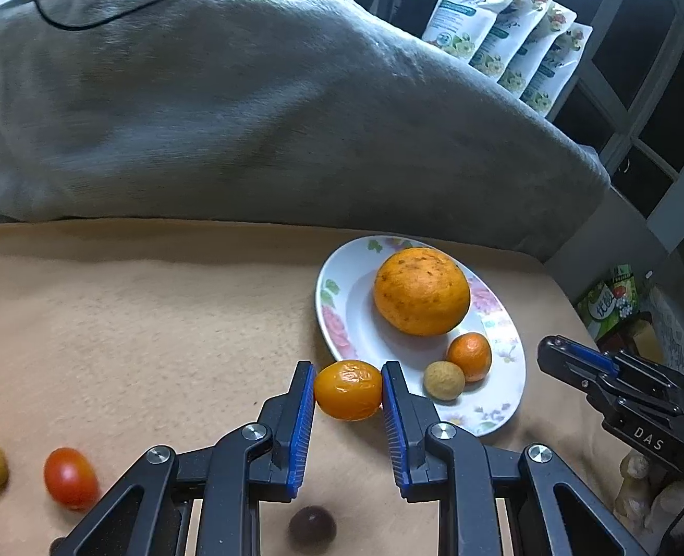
> The point at column 554, row 71 vs the small orange citrus fruit @ column 349, row 390, which is nearer the lens?
The small orange citrus fruit @ column 349, row 390.
> The floral plate @ column 350, row 328 vs the grey blanket @ column 251, row 114, which is nearer the lens?
The grey blanket.
> The tan longan @ column 444, row 381 vs the dark fruit @ column 312, row 529, which is nearer the lens?
The dark fruit.
> The point at column 549, row 231 vs the point at column 394, row 119, which is nearer the lens?
The point at column 394, row 119.
> The point at column 510, row 257 vs the point at column 193, row 106, which is nearer the lens?
The point at column 193, row 106.
> The point at column 347, row 511 vs the point at column 288, row 552, which is nearer the lens?
The point at column 288, row 552.
